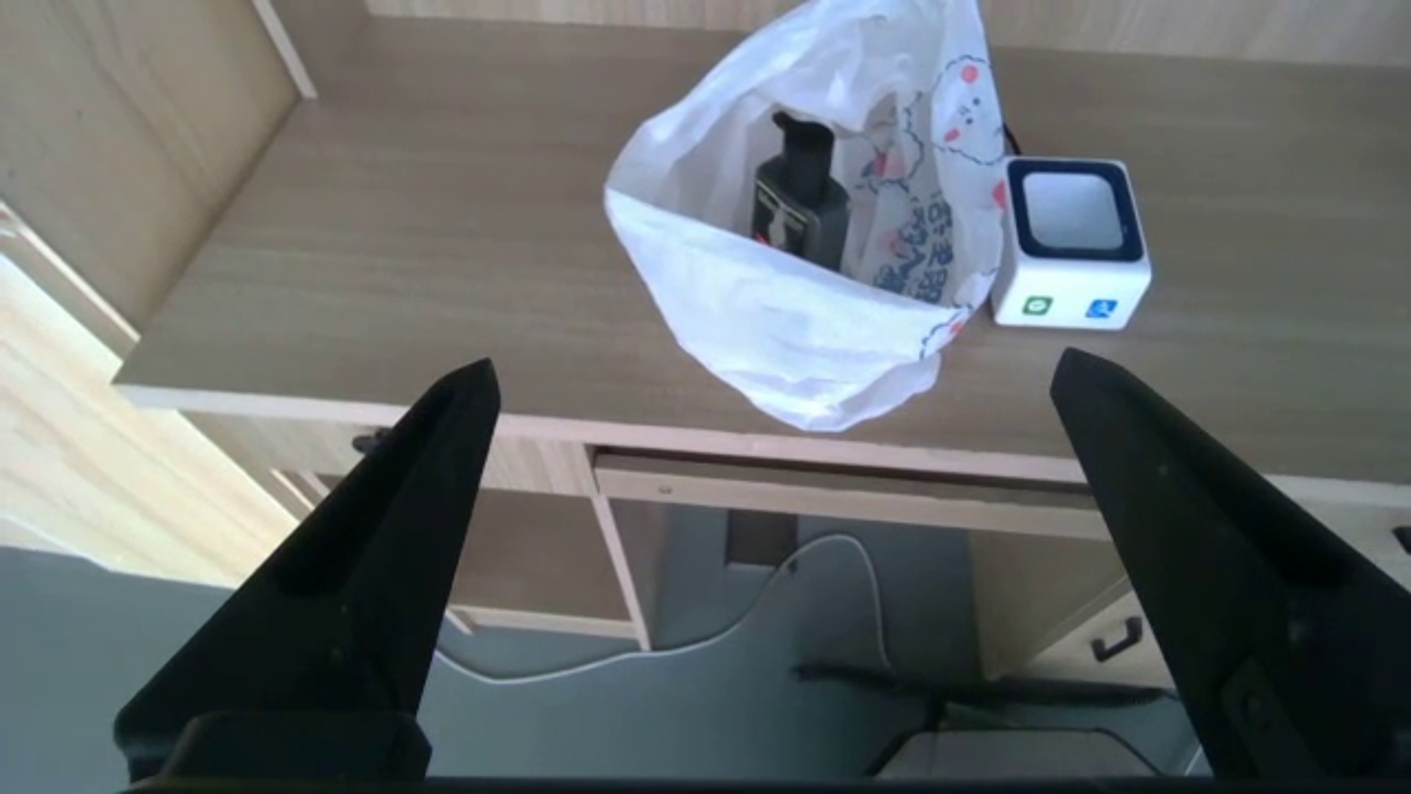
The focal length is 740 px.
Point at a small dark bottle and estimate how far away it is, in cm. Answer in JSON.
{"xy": [801, 197], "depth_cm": 45.7}
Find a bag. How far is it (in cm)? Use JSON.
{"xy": [821, 340], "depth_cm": 43.4}
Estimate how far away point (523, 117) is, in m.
0.666
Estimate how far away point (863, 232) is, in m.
0.573
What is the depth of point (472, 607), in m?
1.031
